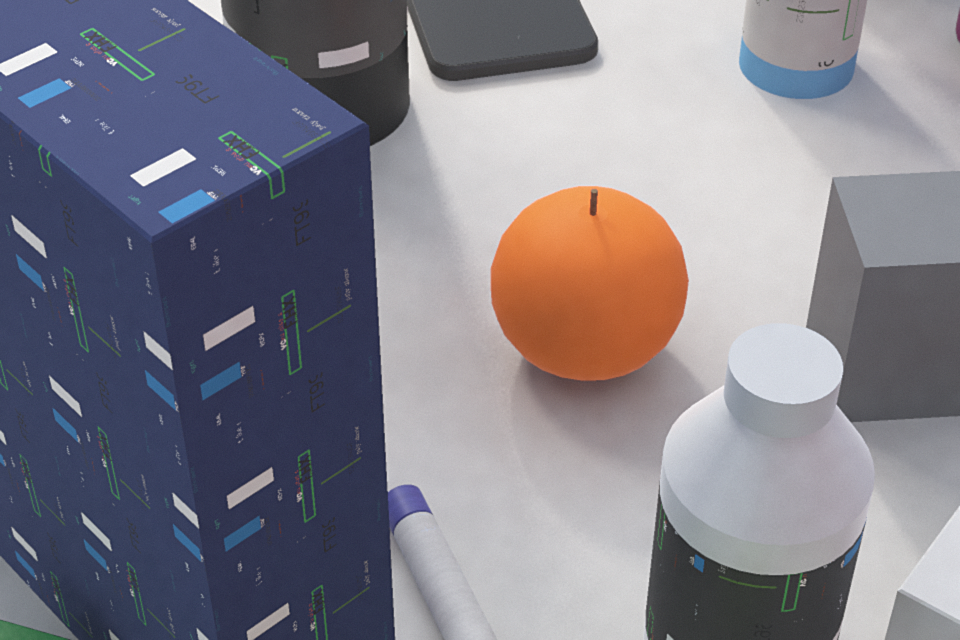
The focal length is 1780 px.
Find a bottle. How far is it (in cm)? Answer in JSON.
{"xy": [761, 499], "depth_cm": 47.1}
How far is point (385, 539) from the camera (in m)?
0.484
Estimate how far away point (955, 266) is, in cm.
58.0
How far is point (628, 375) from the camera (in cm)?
64.5
